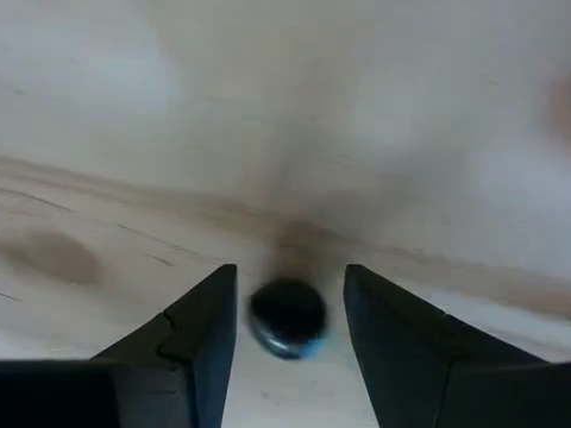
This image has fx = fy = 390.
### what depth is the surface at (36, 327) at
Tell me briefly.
It's roughly 13 cm from the lens.

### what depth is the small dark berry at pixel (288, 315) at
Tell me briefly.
It's roughly 12 cm from the lens.

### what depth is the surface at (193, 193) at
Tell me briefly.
It's roughly 12 cm from the lens.

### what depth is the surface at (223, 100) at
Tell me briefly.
It's roughly 11 cm from the lens.

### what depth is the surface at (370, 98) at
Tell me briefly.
It's roughly 11 cm from the lens.

